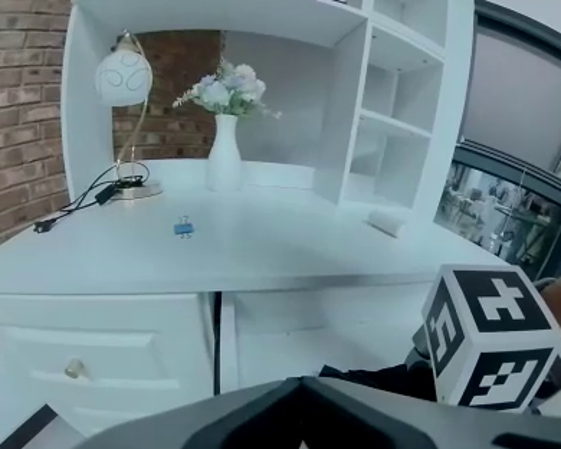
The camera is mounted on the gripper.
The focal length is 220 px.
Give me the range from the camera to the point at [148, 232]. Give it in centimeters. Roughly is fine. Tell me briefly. It's roughly 30 cm from the lens.
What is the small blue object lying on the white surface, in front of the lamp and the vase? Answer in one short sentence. It is a blue binder clip.
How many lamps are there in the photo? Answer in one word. One
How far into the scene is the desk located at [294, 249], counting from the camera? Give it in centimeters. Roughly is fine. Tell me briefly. It's roughly 29 cm from the lens.
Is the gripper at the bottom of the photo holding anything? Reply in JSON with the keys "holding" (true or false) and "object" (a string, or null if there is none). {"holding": false, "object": null}
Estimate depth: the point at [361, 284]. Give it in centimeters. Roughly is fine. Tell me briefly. The depth is 24 cm.
